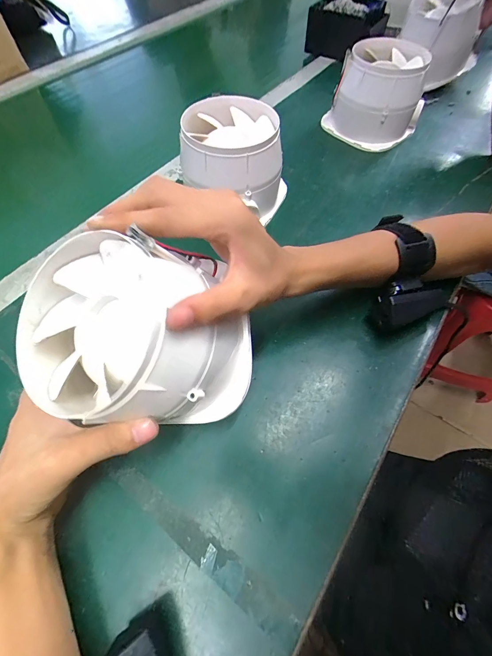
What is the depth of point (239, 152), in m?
0.321
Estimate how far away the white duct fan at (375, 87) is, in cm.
47.5
